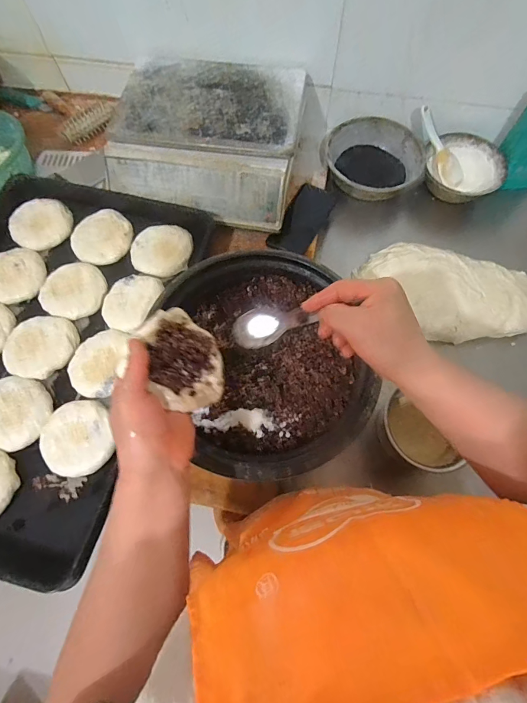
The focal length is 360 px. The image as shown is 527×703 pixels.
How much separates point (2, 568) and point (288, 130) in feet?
2.556

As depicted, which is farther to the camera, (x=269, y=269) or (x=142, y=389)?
(x=269, y=269)

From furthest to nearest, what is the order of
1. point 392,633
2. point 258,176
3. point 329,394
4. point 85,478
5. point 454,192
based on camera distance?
1. point 454,192
2. point 258,176
3. point 85,478
4. point 329,394
5. point 392,633

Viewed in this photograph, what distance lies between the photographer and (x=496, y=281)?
634 millimetres

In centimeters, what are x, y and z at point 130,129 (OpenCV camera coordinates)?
(-22.8, -38.2, 62.2)

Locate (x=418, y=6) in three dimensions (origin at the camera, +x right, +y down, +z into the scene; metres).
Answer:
(0.246, -0.548, 0.575)

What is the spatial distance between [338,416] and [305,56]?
0.676 meters

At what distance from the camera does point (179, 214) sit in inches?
25.22

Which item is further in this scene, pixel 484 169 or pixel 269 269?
pixel 484 169

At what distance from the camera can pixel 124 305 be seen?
581 millimetres

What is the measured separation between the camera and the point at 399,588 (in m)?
0.206

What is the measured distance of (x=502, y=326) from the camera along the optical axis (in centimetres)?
61.8

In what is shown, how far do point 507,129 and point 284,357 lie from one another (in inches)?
25.22

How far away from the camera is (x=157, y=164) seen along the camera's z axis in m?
0.633

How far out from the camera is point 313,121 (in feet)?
2.464

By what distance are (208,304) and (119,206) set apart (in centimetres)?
29.9

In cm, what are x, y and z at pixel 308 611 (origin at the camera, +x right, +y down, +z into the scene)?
(2.7, 15.2, 21.3)

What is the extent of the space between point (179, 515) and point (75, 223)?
591 mm

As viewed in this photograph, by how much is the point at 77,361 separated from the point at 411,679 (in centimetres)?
53.3

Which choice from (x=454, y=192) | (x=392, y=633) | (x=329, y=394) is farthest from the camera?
(x=454, y=192)

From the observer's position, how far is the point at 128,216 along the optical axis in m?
0.666

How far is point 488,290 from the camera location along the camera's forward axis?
2.062 feet

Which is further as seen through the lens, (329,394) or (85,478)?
(85,478)
